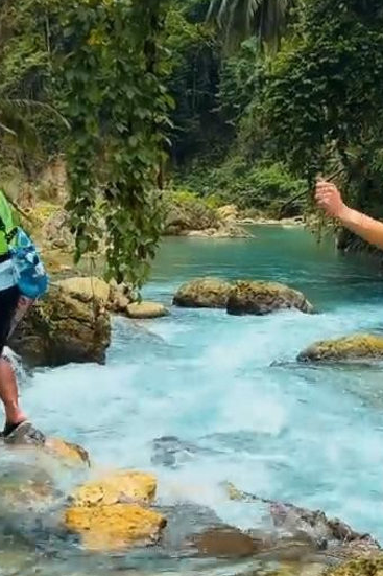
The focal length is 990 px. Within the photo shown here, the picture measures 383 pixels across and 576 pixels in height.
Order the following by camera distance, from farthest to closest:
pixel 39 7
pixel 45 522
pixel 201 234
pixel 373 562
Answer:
pixel 201 234
pixel 39 7
pixel 45 522
pixel 373 562

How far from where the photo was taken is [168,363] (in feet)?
33.0

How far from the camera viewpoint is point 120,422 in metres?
7.45

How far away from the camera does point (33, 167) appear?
26.6 m

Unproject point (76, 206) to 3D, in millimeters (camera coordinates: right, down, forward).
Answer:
(-698, -495, 6032)

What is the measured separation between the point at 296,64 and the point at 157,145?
28.3ft

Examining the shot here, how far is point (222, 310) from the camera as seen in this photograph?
45.4ft

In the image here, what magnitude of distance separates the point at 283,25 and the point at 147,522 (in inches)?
965

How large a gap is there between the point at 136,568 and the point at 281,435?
3.46 m

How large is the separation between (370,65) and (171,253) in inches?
419

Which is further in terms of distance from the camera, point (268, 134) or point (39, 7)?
point (39, 7)

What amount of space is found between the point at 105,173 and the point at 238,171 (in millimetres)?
35062

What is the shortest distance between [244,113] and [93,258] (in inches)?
1294

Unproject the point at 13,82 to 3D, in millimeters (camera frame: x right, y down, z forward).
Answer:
(-4140, -4769, 22965)

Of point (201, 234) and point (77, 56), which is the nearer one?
point (77, 56)

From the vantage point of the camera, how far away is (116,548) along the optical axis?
3.99m

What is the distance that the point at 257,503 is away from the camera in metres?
4.94

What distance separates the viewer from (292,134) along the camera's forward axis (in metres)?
14.3

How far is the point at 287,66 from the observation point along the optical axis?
46.9 feet

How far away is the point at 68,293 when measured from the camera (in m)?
9.73

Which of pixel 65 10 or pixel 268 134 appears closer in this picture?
pixel 65 10

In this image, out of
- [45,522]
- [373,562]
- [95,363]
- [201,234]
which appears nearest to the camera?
[373,562]

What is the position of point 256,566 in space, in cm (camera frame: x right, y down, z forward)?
(24, 104, 375)
